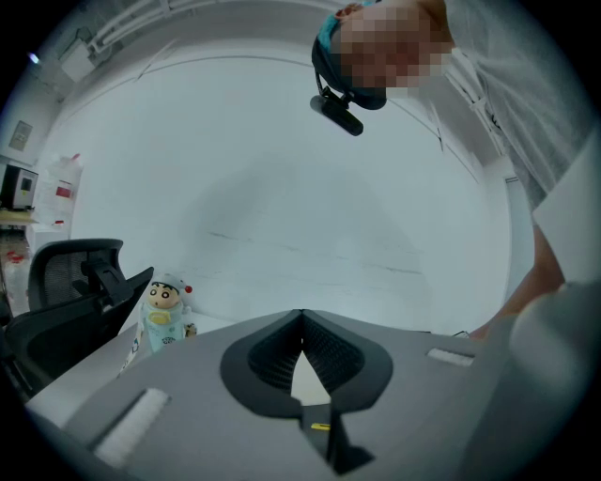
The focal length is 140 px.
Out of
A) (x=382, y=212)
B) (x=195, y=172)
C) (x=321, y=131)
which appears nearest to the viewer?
(x=195, y=172)

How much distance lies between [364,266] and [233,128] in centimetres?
79.3

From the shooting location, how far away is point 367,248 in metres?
0.572

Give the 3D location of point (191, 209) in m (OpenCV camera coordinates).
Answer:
(-0.396, -0.105, 0.437)

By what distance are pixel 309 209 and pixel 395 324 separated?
0.769m

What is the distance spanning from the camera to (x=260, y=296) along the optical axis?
19.35 inches

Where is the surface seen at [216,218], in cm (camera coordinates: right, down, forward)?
(-29.5, -7.2, 45.7)

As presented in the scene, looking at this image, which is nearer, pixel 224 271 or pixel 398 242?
pixel 224 271

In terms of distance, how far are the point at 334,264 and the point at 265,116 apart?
26.83 inches

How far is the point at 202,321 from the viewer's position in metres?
0.392

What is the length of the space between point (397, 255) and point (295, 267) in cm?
50.3

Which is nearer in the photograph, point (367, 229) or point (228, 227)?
point (228, 227)

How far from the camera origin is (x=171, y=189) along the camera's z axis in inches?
16.38

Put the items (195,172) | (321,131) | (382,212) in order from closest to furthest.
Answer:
(195,172)
(321,131)
(382,212)

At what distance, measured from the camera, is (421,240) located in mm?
645

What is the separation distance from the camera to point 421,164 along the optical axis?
648 millimetres

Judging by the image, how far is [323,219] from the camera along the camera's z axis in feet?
1.741

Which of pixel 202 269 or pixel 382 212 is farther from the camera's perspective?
pixel 382 212

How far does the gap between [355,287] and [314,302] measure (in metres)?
0.188

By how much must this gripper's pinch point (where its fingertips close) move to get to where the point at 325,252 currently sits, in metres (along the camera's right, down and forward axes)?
(0.089, -0.002, 0.424)

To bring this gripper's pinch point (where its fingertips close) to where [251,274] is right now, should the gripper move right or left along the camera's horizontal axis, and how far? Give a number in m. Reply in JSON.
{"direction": "left", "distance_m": 0.183}

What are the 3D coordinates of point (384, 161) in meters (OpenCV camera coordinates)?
(0.417, -0.384, 0.587)

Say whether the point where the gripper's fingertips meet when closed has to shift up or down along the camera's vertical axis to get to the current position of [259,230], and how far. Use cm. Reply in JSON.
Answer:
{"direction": "up", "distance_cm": 8.2}

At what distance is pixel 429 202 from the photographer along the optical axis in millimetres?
661

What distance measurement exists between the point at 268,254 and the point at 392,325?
0.749 m

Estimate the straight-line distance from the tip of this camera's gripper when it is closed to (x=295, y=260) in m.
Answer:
0.405

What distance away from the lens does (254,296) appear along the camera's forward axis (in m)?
0.488
